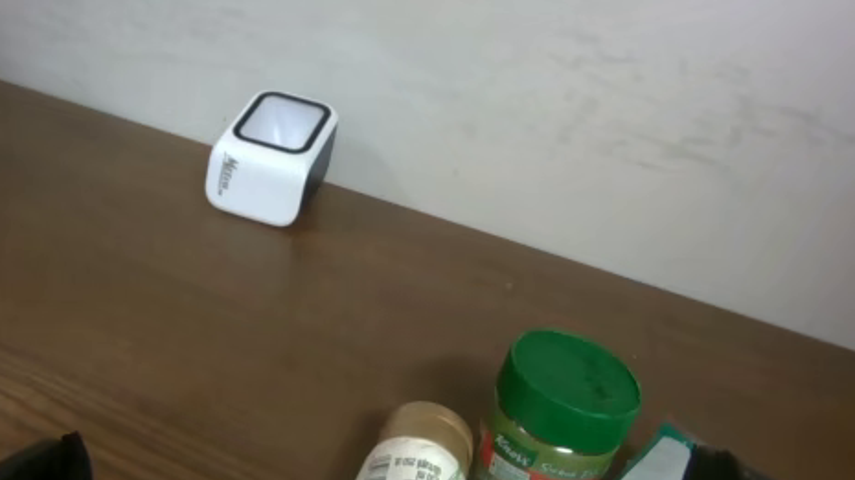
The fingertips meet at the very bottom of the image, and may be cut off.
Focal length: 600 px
<question>Along the direction of approach, how far does the green-lidded jar lie ahead of the tips? (Unit: inches) A rough figure will do. Digits only.</question>
<answer>6</answer>
<question>For the green-lidded jar, what's the left/right correction for the gripper? (Unit: inches) A rough figure will do. Digits only. Use signs: + is right.</question>
<answer>3</answer>
